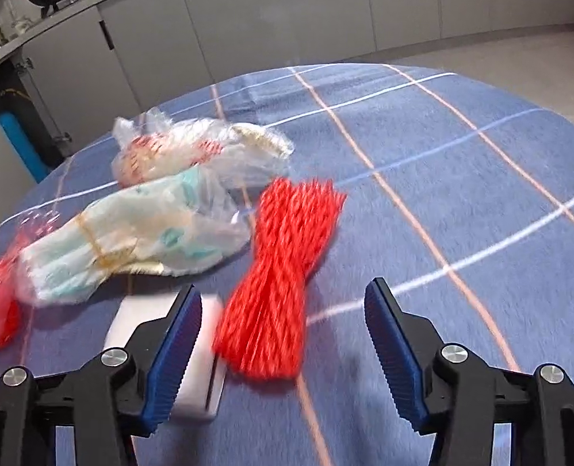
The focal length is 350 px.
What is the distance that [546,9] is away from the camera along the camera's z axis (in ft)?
5.268

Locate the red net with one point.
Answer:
(280, 276)

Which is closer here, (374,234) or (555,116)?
(374,234)

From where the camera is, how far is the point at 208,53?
1478 millimetres

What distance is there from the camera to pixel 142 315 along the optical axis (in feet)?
0.536

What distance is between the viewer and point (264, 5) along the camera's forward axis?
137.4 cm

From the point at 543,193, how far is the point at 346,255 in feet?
0.450

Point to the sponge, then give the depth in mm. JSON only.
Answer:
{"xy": [199, 368], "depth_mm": 142}

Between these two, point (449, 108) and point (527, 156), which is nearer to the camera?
point (527, 156)

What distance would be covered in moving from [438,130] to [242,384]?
0.224 m

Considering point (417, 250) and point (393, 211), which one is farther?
point (393, 211)

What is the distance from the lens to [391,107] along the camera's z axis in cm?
28.4

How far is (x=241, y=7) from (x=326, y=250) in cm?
155.4

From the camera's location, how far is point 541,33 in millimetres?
1750

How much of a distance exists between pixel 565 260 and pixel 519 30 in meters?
2.482

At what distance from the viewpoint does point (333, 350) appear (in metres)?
0.161

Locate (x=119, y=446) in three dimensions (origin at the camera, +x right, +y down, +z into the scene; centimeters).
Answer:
(-3.0, 4.0, 5.2)

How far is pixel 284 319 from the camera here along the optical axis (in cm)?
15.2

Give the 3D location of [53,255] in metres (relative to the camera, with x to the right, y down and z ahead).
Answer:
(-0.147, 0.018, 0.190)
